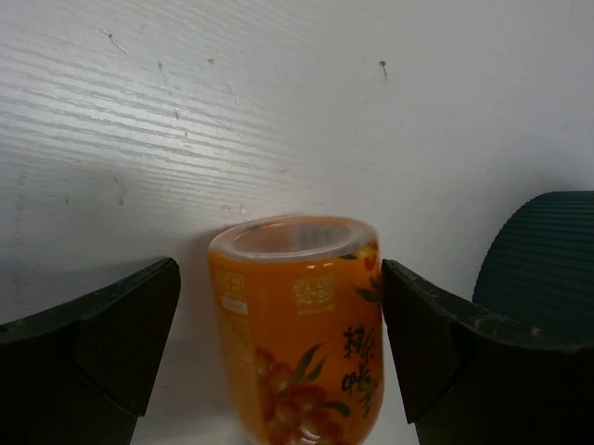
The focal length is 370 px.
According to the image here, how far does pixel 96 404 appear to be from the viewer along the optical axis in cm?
8.9

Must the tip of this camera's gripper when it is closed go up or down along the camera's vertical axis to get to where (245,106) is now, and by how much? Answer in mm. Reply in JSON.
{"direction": "up", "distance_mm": 68}

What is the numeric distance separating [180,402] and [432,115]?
0.645 ft

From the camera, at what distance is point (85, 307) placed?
0.302 ft

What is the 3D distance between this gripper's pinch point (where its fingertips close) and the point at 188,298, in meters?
0.042

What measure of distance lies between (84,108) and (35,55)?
0.070ft

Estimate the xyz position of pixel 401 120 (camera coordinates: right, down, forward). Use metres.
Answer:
(0.060, -0.057, 0.195)

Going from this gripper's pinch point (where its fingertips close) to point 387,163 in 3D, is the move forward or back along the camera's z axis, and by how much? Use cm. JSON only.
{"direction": "forward", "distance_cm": 4.6}

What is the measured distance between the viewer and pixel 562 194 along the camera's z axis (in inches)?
9.74

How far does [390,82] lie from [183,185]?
119 mm

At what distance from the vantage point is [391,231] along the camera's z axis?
0.203m

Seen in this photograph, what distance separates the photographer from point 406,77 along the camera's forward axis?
0.193 meters

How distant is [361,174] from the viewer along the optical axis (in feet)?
0.619

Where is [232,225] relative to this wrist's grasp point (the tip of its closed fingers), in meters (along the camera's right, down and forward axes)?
(-0.020, -0.017, 0.012)

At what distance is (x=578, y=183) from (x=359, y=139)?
0.701 ft

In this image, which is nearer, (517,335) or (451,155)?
(517,335)

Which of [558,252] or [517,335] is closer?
[517,335]

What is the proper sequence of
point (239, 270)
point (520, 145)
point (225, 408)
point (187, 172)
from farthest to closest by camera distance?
point (520, 145) → point (225, 408) → point (187, 172) → point (239, 270)

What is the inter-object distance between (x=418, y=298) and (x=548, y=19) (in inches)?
9.78

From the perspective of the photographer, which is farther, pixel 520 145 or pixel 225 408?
pixel 520 145

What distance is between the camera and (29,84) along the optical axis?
0.402 feet

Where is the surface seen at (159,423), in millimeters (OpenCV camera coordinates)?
(-58, 87, 159)

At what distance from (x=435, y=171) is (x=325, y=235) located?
0.097 m

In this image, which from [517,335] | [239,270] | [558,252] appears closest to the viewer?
[517,335]

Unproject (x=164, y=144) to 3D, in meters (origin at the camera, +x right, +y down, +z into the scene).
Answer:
(-0.050, -0.033, 0.144)

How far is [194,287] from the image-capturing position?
15.8cm

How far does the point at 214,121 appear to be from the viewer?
0.498 feet
